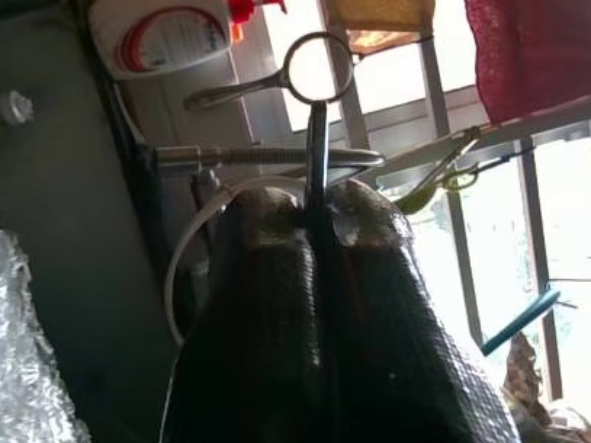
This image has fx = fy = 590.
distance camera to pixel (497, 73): 67.8 cm
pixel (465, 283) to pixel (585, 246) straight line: 17.7 cm
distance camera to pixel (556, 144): 75.4 cm
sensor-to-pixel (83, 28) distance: 52.4 cm
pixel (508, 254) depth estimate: 77.7 cm
